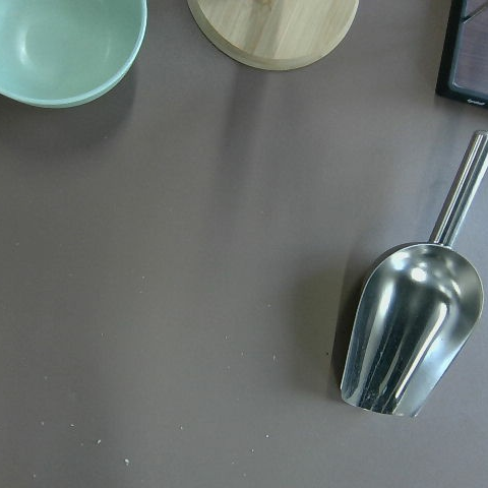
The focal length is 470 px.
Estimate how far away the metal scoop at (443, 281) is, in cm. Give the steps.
Actual size: about 8.5 cm
Opposite edges: (389, 250), (482, 303)
Apparent size = sqrt((482 - 389)^2 + (303 - 250)^2) = 107 px
Depth = focal length * actual size / apparent size = 470 * 8.5 / 107 = 37.3 cm
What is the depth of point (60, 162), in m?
0.37
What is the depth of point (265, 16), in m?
0.39
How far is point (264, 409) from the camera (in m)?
0.39
